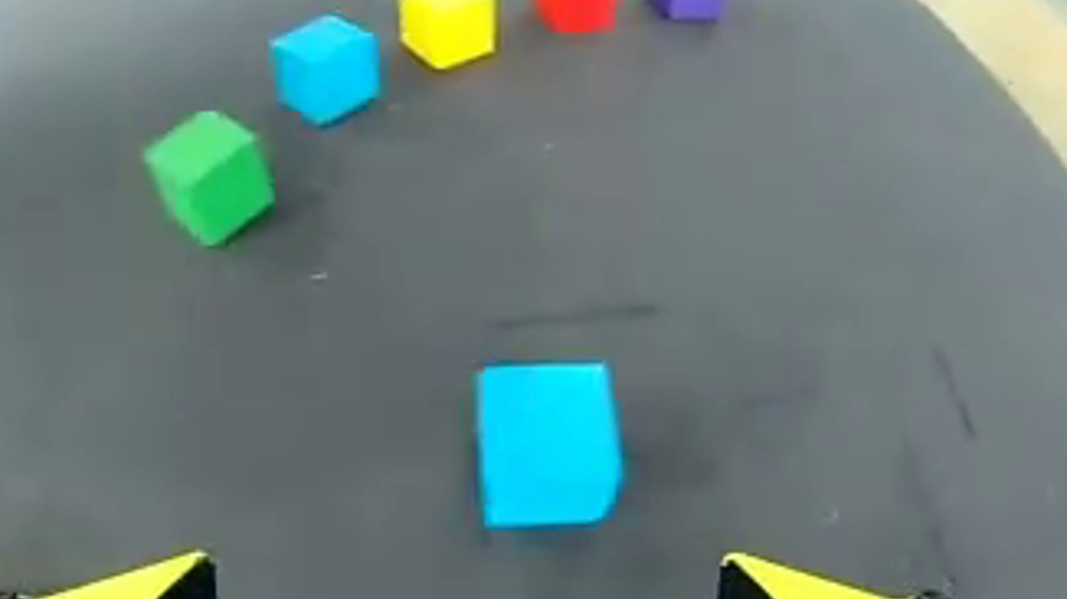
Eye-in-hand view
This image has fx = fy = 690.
The range from the camera to the yellow cube near (x=446, y=11) is 27.2 cm.
The camera is separated from the small blue cube near (x=548, y=414) by 15.8 cm.
The real width of the small blue cube near (x=548, y=414) is roughly 3.2 cm.
